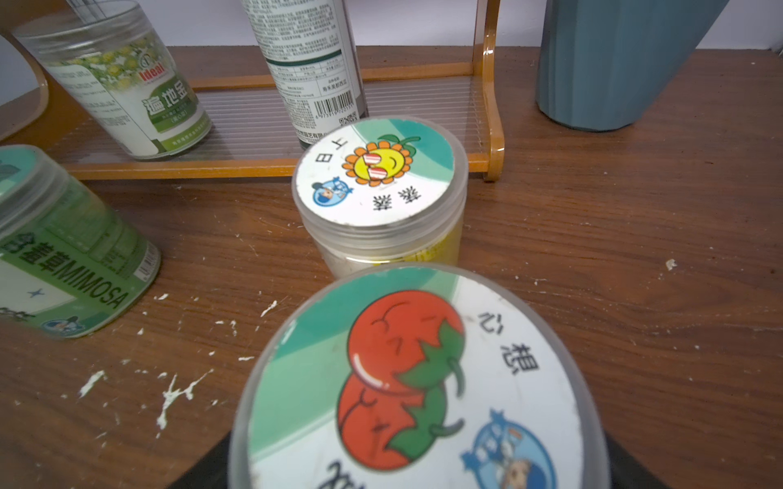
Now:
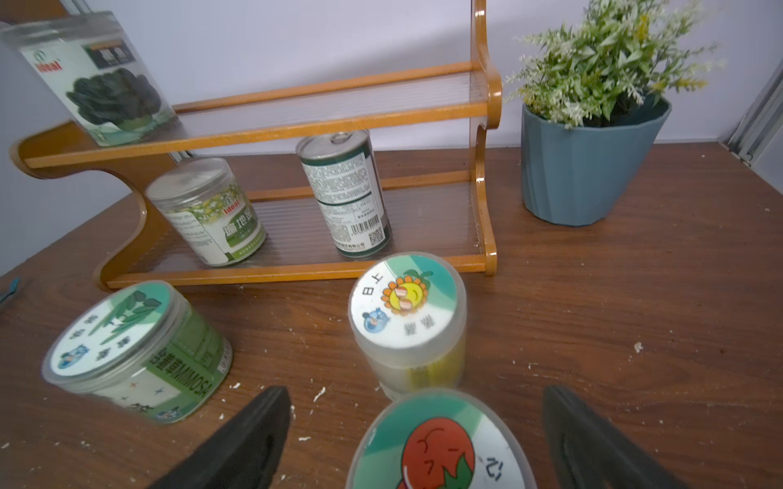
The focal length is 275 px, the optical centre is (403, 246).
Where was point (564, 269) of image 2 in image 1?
[582, 177]
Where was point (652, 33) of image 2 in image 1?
out of view
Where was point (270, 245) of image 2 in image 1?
[217, 138]
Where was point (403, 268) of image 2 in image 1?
[378, 133]
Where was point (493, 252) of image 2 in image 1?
[500, 147]
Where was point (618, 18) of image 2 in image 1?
out of view
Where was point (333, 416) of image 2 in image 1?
hidden
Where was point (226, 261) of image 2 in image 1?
[156, 152]
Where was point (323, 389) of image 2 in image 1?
[274, 303]
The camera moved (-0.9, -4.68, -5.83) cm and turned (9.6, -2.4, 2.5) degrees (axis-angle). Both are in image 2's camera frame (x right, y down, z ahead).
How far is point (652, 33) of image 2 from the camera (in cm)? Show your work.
Match in image 1: out of view, so can't triangulate
Depth ~ 24.7 cm
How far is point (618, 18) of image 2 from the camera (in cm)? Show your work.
Match in image 1: out of view, so can't triangulate
Depth ~ 23.9 cm
